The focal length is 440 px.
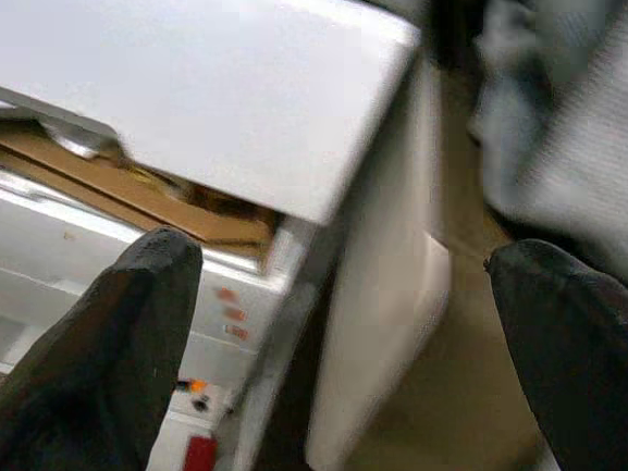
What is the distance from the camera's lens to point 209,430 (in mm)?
797

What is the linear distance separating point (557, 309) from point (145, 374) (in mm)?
70

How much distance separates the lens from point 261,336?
57.5cm

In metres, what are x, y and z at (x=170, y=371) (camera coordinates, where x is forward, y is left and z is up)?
(0.081, 0.027, -0.026)

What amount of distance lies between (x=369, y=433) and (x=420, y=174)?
148 mm

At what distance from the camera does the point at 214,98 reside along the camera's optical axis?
297 mm

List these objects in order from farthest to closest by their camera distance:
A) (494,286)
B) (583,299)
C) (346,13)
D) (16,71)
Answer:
(16,71) → (346,13) → (494,286) → (583,299)

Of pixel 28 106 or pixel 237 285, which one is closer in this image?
pixel 28 106

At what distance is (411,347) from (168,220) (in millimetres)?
314

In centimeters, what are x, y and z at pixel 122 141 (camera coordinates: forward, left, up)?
(33.9, 15.2, 7.3)

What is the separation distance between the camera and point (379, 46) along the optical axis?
26.3cm

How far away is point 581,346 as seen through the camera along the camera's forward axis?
6.9 cm

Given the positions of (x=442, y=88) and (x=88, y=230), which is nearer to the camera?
(x=442, y=88)

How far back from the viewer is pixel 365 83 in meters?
0.278

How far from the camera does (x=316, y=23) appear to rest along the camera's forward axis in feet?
0.847

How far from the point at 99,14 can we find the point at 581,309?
30.6 cm

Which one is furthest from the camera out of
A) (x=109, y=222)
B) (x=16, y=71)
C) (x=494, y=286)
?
(x=109, y=222)

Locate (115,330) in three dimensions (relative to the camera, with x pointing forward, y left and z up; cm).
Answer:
(6.1, 2.8, -1.4)

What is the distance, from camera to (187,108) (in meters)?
0.306

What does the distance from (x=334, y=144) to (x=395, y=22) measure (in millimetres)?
90

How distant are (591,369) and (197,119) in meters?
0.295

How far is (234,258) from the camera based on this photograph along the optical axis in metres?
0.466

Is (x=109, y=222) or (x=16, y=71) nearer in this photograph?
(x=16, y=71)
